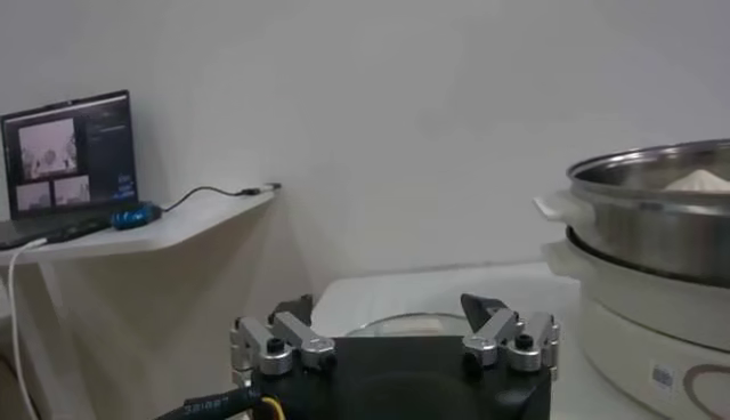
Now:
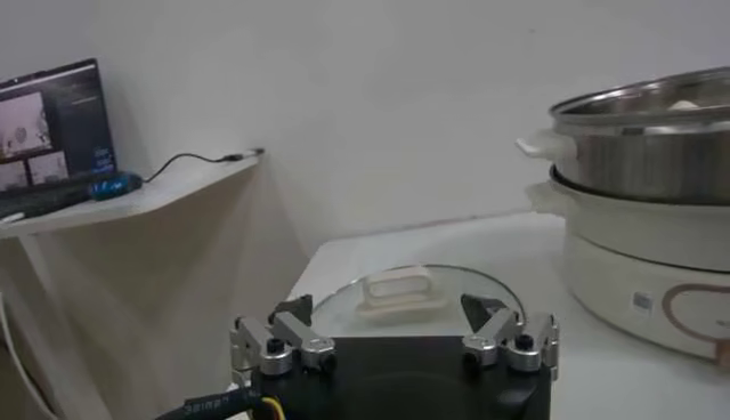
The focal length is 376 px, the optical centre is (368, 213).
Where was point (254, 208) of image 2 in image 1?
[267, 241]
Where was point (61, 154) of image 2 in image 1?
[85, 178]
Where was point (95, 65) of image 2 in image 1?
[126, 96]
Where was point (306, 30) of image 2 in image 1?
[330, 74]
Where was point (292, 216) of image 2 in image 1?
[304, 251]
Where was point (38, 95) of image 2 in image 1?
[70, 121]
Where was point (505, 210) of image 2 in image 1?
[518, 258]
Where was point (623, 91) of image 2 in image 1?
[641, 154]
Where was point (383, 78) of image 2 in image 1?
[402, 123]
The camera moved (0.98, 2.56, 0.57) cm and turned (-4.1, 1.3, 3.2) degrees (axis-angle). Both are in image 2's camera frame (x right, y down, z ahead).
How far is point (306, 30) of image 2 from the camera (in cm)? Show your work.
Same point in image 1: (330, 74)
Lens distortion: small
With the camera's turn undone = (330, 74) rotated by (4.1, -1.3, -3.2) degrees = (311, 45)
Shift in y = 45 − 30 = 15 px
Pixels from centre = 45 − 213 = -168 px
Depth = (focal length × move down − pixels from centre × move ahead) / shift = (376 × 2.56 − (-168) × 0.57) / 15 = (962.56 − (-95.76)) / 15 = 1058.32 / 15 = 70.6 cm
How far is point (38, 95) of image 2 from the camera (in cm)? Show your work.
Same point in image 1: (70, 121)
Lens distortion: small
With the camera's turn undone = (70, 121) rotated by (4.1, -1.3, -3.2) degrees = (44, 108)
Shift in y = 108 − 95 = 13 px
Pixels from centre = 108 − 213 = -105 px
Depth = (focal length × move down − pixels from centre × move ahead) / shift = (376 × 2.56 − (-105) × 0.57) / 13 = (962.56 − (-59.85)) / 13 = 1022.41 / 13 = 78.6 cm
